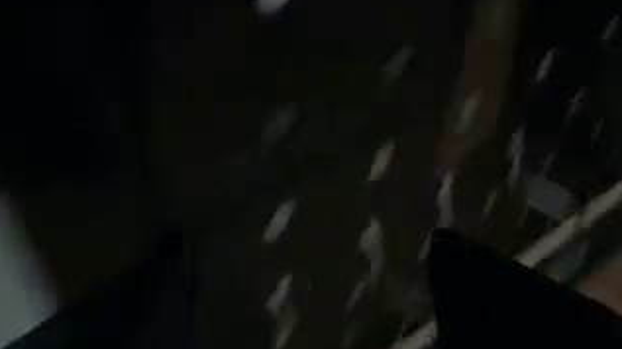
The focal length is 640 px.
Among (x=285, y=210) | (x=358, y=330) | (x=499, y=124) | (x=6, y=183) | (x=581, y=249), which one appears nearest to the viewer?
(x=6, y=183)

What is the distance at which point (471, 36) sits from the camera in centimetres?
15.6

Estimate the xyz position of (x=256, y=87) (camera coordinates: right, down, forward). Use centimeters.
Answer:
(-1.0, -1.6, 11.6)

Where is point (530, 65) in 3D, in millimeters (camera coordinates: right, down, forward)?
(63, -32, 188)

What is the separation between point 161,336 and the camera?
0.262 ft

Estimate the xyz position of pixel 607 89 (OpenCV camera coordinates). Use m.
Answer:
(0.109, -0.032, 0.244)

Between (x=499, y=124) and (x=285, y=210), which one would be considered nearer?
(x=285, y=210)

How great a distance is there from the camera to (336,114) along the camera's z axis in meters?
0.139

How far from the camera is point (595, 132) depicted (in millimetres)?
268

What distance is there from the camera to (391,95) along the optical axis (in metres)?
0.149

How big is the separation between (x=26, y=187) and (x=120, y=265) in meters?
0.033

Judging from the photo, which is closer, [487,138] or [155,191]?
[155,191]

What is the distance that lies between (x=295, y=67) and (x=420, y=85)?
45 millimetres

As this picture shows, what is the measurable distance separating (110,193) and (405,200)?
0.103 metres

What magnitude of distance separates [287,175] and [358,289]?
3.19 inches

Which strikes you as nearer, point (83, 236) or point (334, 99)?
point (83, 236)

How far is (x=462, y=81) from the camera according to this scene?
0.550 ft

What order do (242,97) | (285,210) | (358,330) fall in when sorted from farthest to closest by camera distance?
(358,330)
(285,210)
(242,97)

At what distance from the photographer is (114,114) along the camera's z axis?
0.321 ft

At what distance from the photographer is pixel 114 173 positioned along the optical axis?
106 millimetres

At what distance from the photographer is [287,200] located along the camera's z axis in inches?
5.83

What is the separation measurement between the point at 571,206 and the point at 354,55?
226mm

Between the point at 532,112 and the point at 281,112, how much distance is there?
115 millimetres
